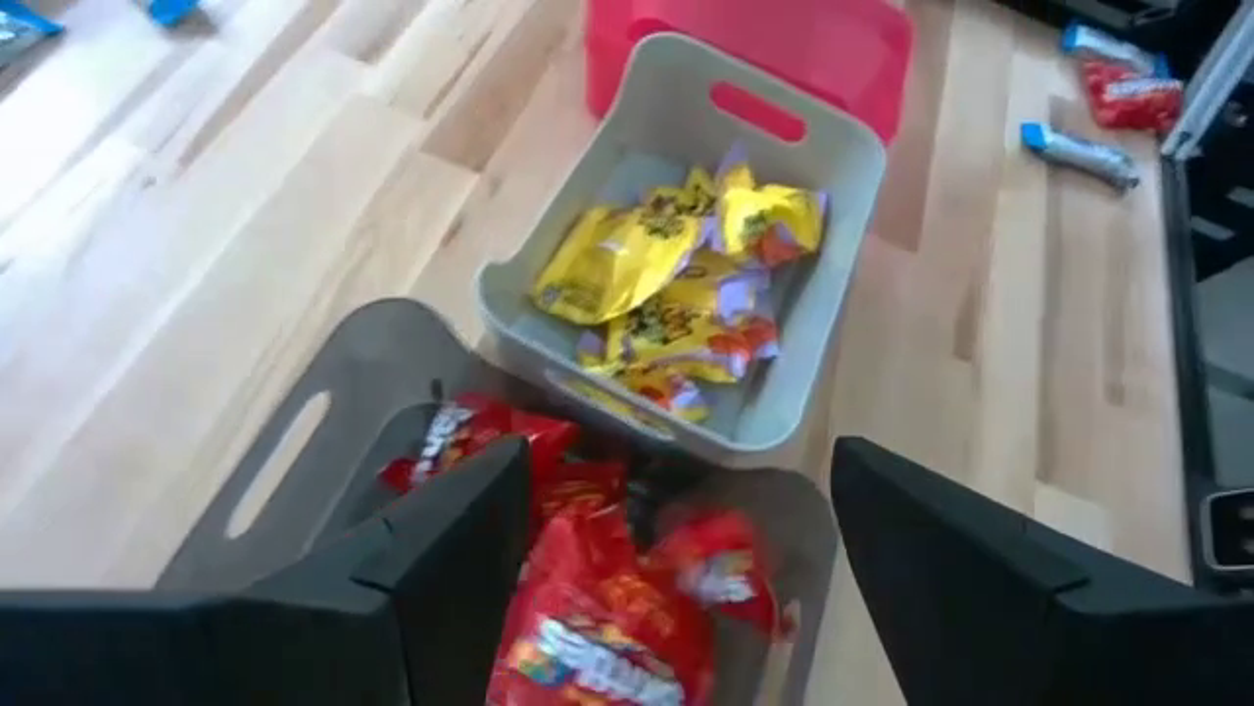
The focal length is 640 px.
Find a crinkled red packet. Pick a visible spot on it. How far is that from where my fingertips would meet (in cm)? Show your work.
Where the fingertips would meet: pixel (689, 469), depth: about 11.0 cm
Crinkled red packet: pixel (708, 550), depth: about 23.0 cm
Ahead = object depth - fingertip depth = 23.0 - 11.0 = 12.0 cm
Right of the fingertips: about 1.8 cm
Down from the fingertips: about 5.0 cm
Total distance = sqrt(ahead^2 + right^2 + down^2) = sqrt(12.0^2 + 1.8^2 + 5.0^2) = 13.1 cm
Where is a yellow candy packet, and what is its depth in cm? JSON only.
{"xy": [624, 252], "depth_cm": 32.1}
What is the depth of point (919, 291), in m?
0.390
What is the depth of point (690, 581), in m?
0.230
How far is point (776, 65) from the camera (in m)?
0.448
